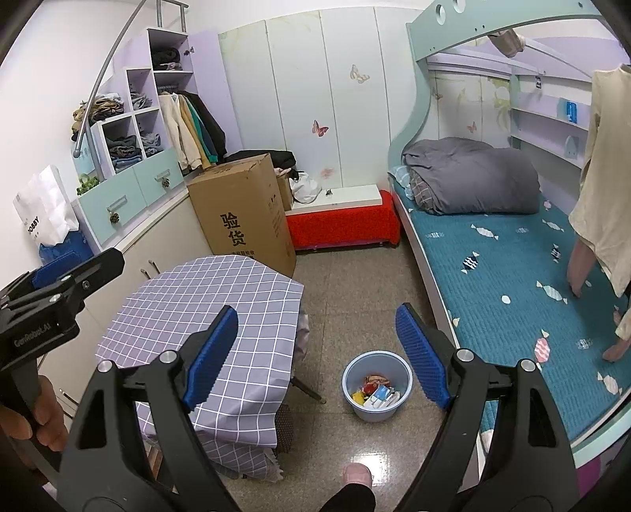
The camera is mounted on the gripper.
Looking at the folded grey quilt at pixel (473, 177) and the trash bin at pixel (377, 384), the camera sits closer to the trash bin.
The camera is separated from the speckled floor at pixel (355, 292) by 4.8 feet.
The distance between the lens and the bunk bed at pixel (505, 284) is 2.4 feet.
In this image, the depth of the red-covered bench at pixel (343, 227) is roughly 5.6 feet.
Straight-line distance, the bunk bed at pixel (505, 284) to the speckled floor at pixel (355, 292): 3.0 feet.
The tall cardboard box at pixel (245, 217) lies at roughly 4.3 feet from the camera.
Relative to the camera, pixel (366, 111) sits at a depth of 5.1 feet.
